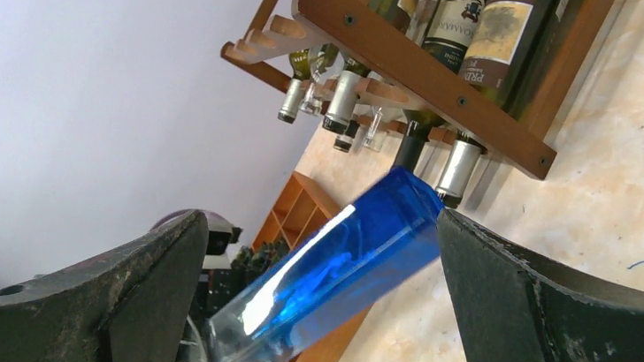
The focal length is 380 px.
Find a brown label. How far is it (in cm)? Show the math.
Location: (508, 9)
Opposite edges: (478, 26), (519, 42)
Apparent span = sqrt((519 - 478)**2 + (42 - 26)**2) = 44 px
Actual span ~ 4.3 cm
Distance = focal length * actual span / apparent span = 380 * 4.3 / 44 = 37.1 cm
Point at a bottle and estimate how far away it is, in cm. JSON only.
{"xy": [394, 2], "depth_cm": 41.1}
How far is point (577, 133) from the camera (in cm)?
34.0
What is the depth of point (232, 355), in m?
0.348
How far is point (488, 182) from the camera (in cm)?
40.0
